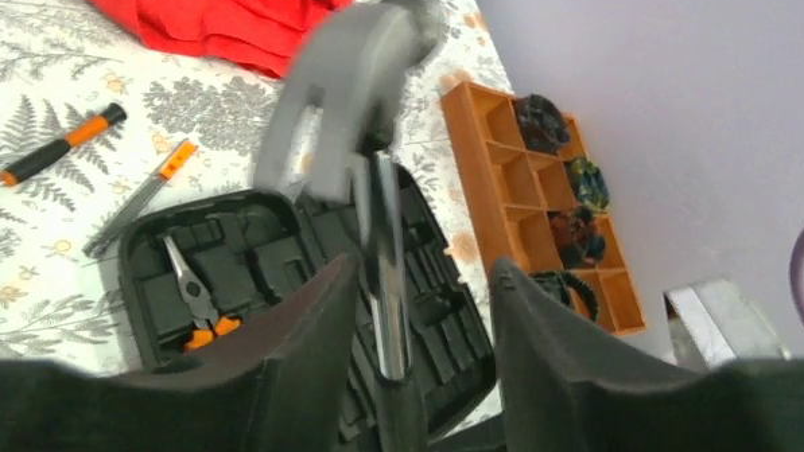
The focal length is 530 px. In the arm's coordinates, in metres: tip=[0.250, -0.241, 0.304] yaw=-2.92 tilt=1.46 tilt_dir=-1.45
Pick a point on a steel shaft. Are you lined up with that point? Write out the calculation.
Steel shaft: pixel (388, 277)
Going straight down, the gripper lands at: (133, 405)
Gap right in the image ~ -0.020 m (as if seen from straight overhead; perspective puts the point's pixel right of the landing spot)
Gap up in the image ~ -0.013 m (as if seen from straight overhead; perspective puts the point's pixel above the landing spot)
Image right, in the arm's axes = (cos(yaw), sin(yaw)) = (cos(-2.92), sin(-2.92)) = (-0.976, -0.220)
Image up, in the arm's axes = (-sin(yaw), cos(yaw)) = (0.220, -0.976)
Move = gap right * image right + gap up * image up = -0.020 * (-0.976, -0.220) + (-0.013) * (0.220, -0.976) = (0.017, 0.017) m
Goal = tip + move = (0.250, -0.241) + (0.017, 0.017) = (0.267, -0.224) m
Length of the move = sqrt(0.017**2 + 0.017**2) = 0.024 m
Lined up (within 0.02 m)? 0.024 >= 0.02, so no
